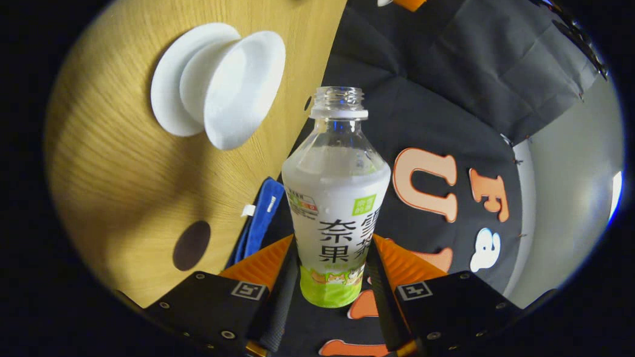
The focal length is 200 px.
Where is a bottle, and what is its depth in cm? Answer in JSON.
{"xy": [336, 173], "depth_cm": 8.2}
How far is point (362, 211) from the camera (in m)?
0.087
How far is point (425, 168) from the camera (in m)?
0.675
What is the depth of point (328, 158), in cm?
8.7
